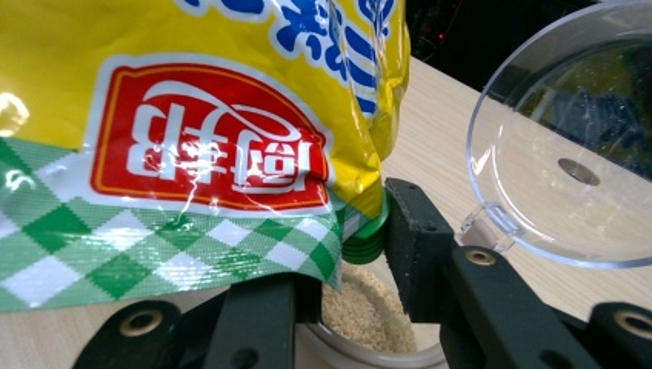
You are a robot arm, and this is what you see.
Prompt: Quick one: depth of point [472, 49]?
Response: around 77.0 in

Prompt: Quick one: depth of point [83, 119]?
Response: around 2.6 in

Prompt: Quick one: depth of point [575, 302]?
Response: around 9.9 in

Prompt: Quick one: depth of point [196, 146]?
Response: around 2.9 in

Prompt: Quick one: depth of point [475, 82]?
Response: around 72.9 in

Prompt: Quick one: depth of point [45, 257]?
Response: around 1.9 in

